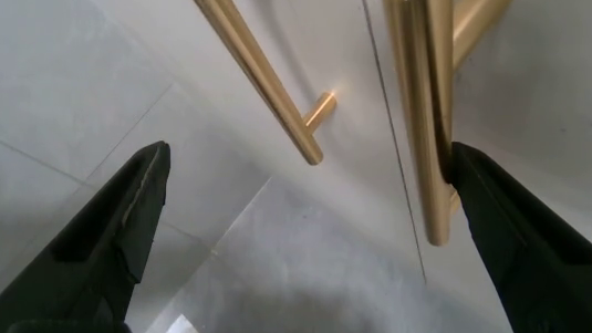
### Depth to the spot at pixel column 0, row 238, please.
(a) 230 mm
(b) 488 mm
(b)

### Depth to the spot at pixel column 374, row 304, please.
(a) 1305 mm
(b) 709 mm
(b)

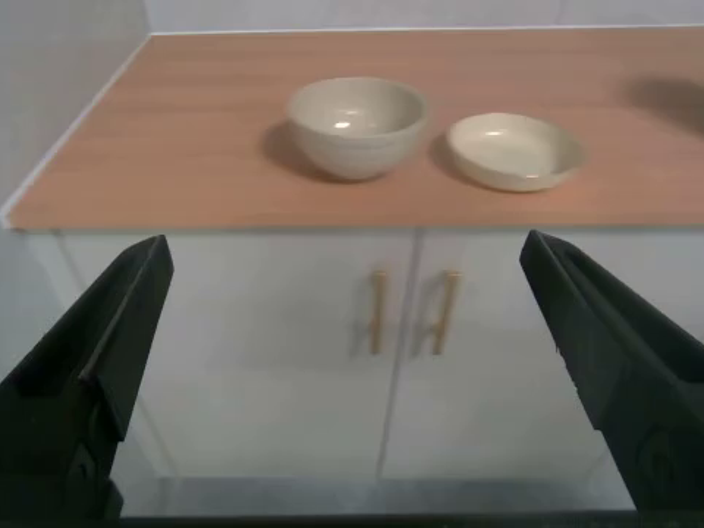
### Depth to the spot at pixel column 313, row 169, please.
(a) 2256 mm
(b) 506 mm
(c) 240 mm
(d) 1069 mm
(b)

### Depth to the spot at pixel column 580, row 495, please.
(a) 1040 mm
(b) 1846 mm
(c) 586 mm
(a)

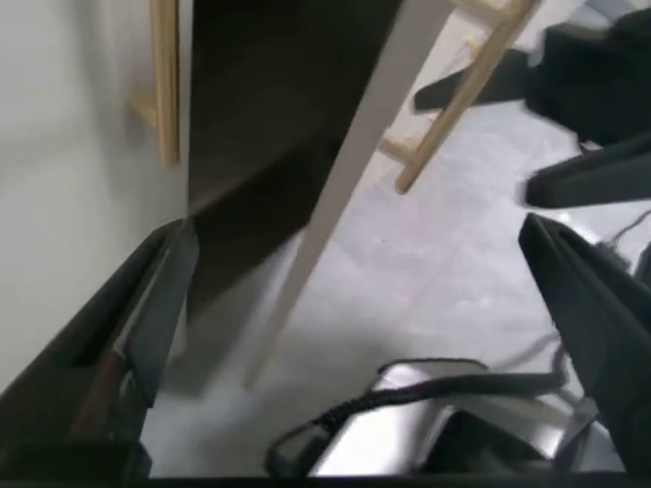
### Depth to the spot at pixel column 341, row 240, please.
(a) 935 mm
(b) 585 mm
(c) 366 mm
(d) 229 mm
(a)

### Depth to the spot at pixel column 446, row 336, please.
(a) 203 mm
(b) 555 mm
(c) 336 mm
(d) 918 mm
(d)

